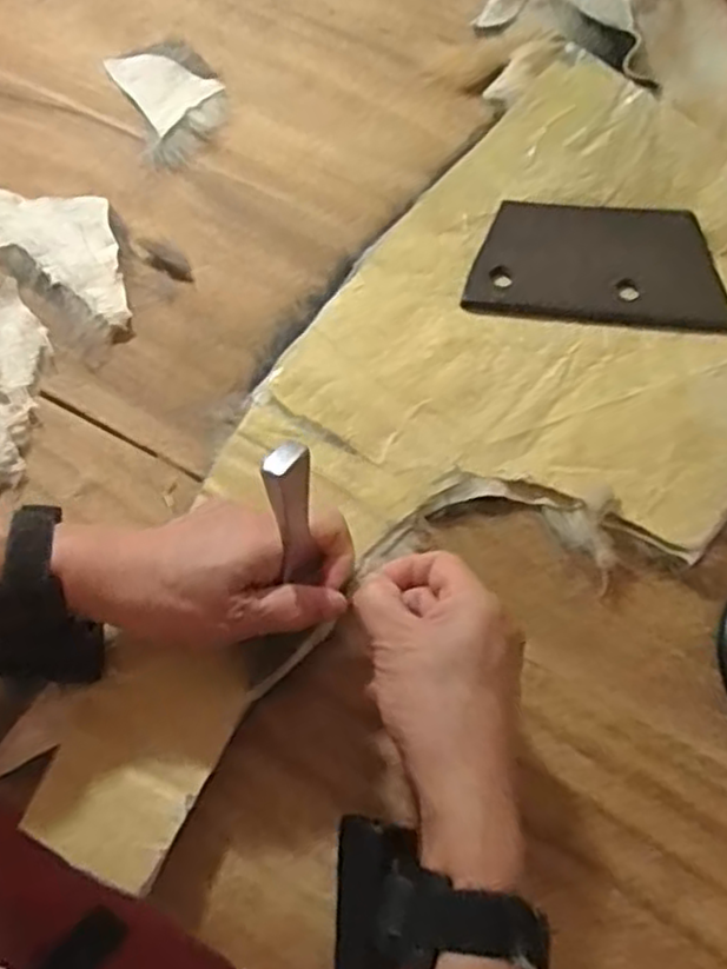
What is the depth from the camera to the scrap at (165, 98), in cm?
65.8
